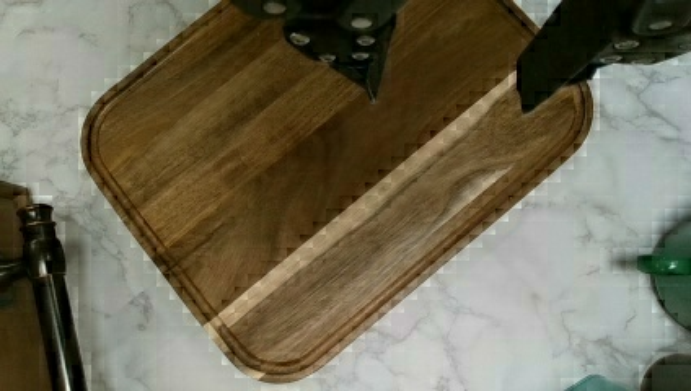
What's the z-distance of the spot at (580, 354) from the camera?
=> Somewhere near 42.3 centimetres.
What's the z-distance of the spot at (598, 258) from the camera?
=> Somewhere near 43.4 centimetres.
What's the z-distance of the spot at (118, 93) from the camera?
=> Somewhere near 47.2 centimetres.
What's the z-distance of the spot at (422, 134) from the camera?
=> Somewhere near 44.2 centimetres.
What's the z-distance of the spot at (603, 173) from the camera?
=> Somewhere near 44.5 centimetres.
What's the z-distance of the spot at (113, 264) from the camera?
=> Somewhere near 45.2 centimetres.
